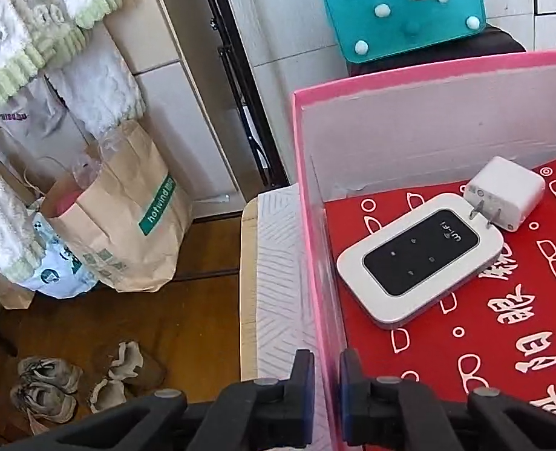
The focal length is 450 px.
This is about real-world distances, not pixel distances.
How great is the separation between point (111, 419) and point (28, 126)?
1.289 meters

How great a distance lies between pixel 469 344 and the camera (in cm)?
22.5

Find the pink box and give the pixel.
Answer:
(315, 221)

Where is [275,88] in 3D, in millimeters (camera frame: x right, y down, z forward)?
(-10, -323, 1037)

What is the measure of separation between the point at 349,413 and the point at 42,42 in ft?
2.850

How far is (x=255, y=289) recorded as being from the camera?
1.024 feet

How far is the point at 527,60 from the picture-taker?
0.255m

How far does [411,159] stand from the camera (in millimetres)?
308

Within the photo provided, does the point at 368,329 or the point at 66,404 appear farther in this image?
the point at 66,404

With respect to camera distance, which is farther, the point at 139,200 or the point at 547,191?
the point at 139,200

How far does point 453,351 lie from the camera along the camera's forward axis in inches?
8.86

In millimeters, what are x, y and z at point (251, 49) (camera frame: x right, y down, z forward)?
(-65, -395, 967)

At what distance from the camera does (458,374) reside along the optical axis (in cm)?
21.5

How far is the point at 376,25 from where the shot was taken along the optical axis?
0.760 m

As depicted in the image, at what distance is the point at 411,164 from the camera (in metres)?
0.309

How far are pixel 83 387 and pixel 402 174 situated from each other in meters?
1.096

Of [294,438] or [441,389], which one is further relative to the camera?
[441,389]

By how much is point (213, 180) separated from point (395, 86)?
1087 mm
